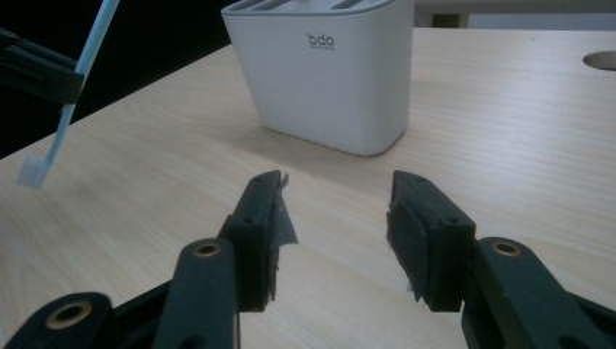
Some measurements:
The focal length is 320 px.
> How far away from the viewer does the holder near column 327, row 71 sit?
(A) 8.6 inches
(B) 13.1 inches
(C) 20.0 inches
(A) 8.6 inches
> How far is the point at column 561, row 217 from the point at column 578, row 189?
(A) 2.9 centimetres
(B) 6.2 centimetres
(A) 2.9 centimetres
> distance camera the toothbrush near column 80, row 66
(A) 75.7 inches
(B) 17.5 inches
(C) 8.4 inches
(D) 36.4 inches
(C) 8.4 inches
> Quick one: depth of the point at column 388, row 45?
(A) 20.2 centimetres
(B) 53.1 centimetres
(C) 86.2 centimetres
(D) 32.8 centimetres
(A) 20.2 centimetres
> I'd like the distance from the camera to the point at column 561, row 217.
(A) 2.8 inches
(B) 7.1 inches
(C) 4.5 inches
(B) 7.1 inches
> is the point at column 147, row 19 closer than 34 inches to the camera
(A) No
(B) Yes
(B) Yes
